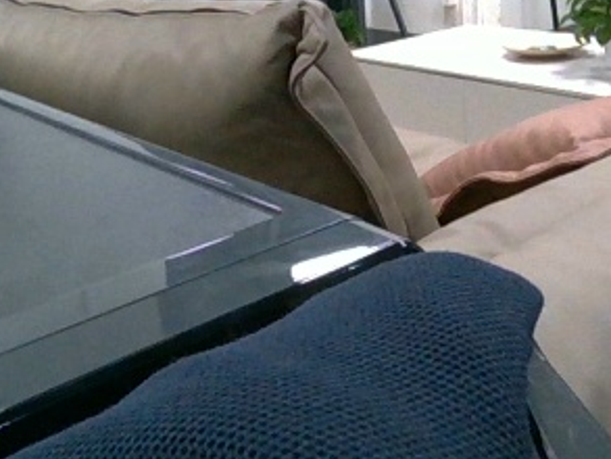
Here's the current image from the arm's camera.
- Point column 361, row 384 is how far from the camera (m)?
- approx. 0.075 metres
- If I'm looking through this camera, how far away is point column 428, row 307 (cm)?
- approx. 8.8 centimetres
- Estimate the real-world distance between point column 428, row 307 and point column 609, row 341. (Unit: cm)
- approx. 42.2 centimetres
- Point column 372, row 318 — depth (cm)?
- approx. 8.7 centimetres
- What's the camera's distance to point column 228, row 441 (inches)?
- approx. 2.8 inches
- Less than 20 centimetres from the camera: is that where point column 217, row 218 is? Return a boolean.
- false
